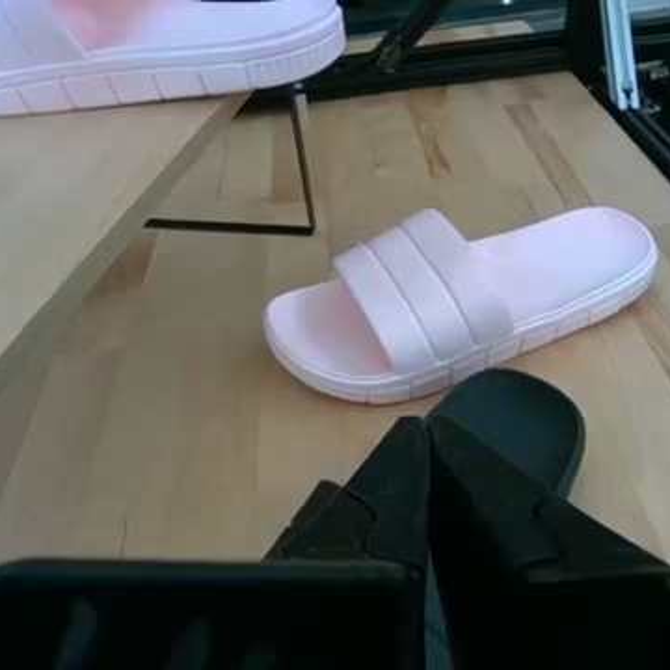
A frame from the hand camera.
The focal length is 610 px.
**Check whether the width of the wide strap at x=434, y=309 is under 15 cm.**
Yes.

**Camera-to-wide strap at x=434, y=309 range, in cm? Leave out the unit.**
33.0

